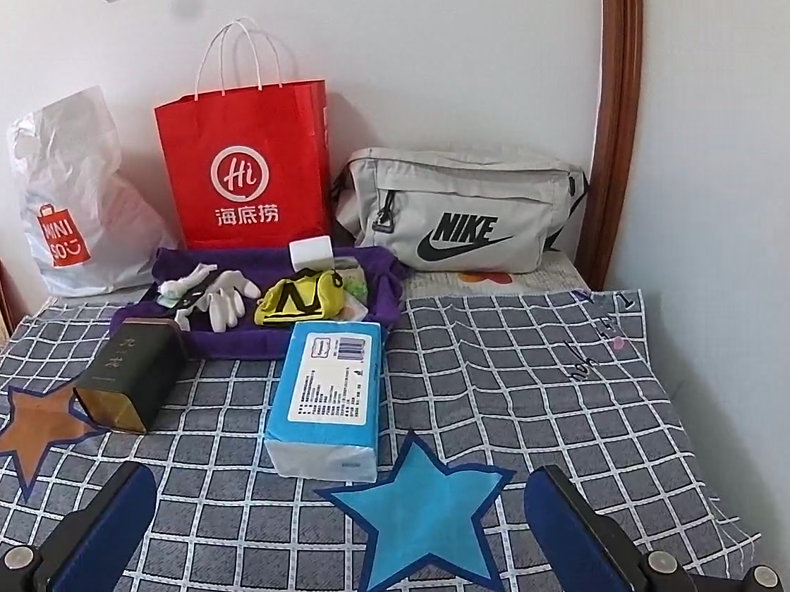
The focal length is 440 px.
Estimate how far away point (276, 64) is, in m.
0.57
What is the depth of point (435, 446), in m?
0.39
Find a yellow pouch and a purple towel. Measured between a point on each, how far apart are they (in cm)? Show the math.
Yellow pouch: at (306, 296), depth ≈ 53.6 cm
Purple towel: at (252, 340), depth ≈ 47.5 cm
Difference in the image plane ≈ 7.8 cm
Depth difference = 53.6 - 47.5 = 6.1 cm
Distance = sqrt(difference in the image plane^2 + depth difference^2) = sqrt(7.8^2 + 6.1^2) = 9.9 cm
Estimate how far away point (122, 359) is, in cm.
40.9
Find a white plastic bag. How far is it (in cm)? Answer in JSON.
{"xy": [94, 238], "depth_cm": 54.0}
